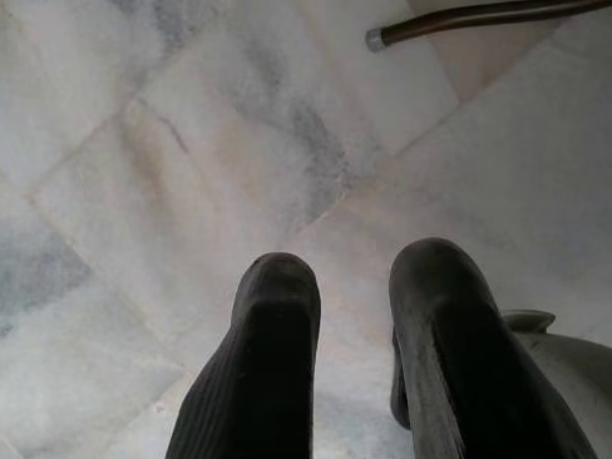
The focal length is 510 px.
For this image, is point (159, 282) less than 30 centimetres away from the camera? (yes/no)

No.

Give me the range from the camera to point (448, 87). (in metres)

0.651

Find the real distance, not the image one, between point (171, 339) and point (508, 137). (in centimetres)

49.9

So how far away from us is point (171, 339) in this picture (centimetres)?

68.1

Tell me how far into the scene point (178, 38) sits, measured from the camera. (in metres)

0.681

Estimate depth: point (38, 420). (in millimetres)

701

